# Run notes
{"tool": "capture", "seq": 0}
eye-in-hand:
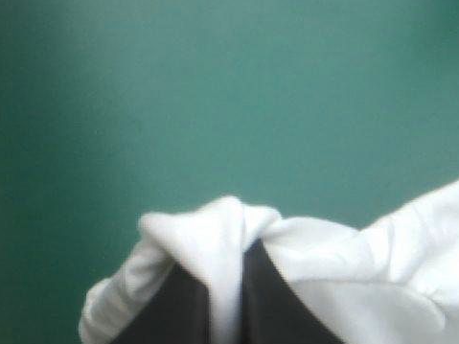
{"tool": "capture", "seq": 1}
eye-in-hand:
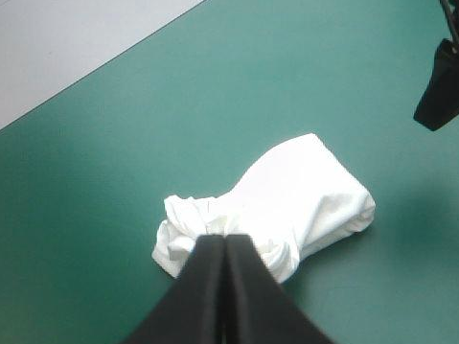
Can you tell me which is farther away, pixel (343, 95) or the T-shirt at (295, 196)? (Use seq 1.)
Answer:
pixel (343, 95)
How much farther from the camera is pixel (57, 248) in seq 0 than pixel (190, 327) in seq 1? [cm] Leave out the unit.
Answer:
35.8
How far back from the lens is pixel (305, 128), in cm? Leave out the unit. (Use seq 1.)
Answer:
57.7
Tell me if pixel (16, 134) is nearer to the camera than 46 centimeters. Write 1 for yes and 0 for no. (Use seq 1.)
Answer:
0
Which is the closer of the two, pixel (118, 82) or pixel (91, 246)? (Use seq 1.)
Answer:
pixel (91, 246)
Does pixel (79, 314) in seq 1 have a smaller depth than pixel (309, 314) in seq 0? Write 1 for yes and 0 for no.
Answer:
0
